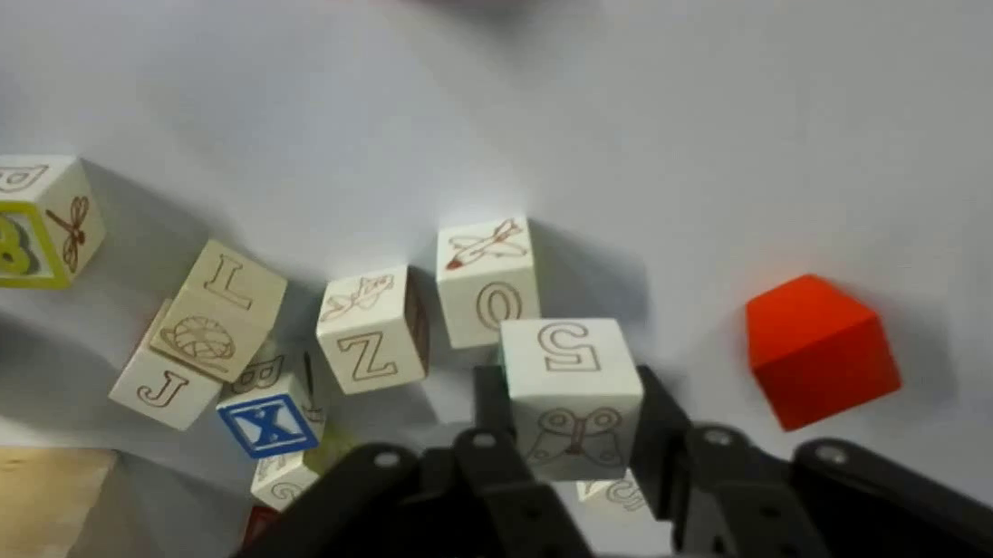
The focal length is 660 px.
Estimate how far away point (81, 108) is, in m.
0.203
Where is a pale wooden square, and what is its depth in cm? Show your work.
Pixel: (572, 357)
Edge pixels: (570, 319), (573, 480)
Size in pixels = √((573 − 570)² + (480 − 319)²) = 161 px
Real size ≈ 4.1 cm
Distance = focal length × real size ÷ size in pixels = 660 × 4.1 ÷ 161 = 16.8 cm
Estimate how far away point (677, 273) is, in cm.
24.1
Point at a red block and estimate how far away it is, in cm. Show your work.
Pixel: (824, 353)
Edge pixels: (790, 280), (842, 411)
Size in pixels = √((842 − 790)² + (411 − 280)²) = 141 px
Real size ≈ 4.9 cm
Distance = focal length × real size ÷ size in pixels = 660 × 4.9 ÷ 141 = 22.9 cm
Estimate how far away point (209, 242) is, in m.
0.230
